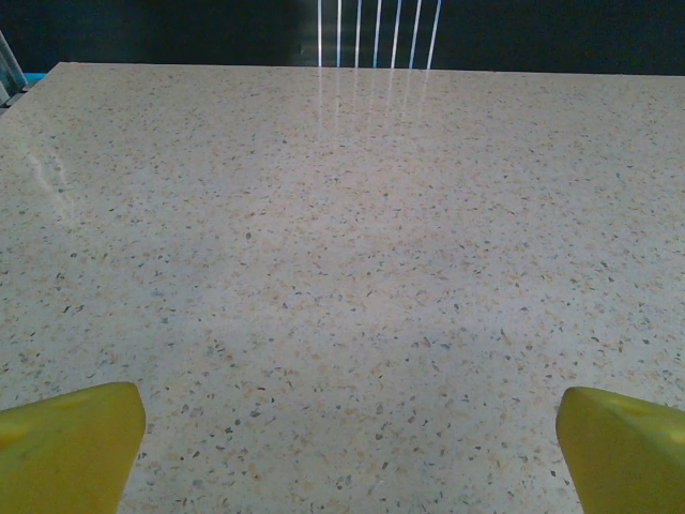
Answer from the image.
Input: what depth is point [485, 257] at
Roughly is fine. Say it as you would aloud.
Output: twenty-five centimetres
Input: Give me the range from the camera to point [143, 97]. Roughly is fine. Say it as you would aloud.
Output: thirty-seven centimetres
Input: Estimate how far from the lens point [454, 75] is. Roughly is fine. Say it as you would aloud.
Output: forty-two centimetres
Input: Of point [668, 134] and point [501, 41], which sits deeper in the scene?
Output: point [501, 41]
Input: Give me the depth of point [521, 69]. Roughly is fine. Say it as you would aloud.
Output: forty-three centimetres
Input: how far point [501, 41] from point [485, 257]
Roughly is fine. Say it as you would aloud.
Output: twenty-eight centimetres
Input: Depth reading at point [52, 170]? Roughly is fine. Say it as you would aloud.
Output: twenty-nine centimetres
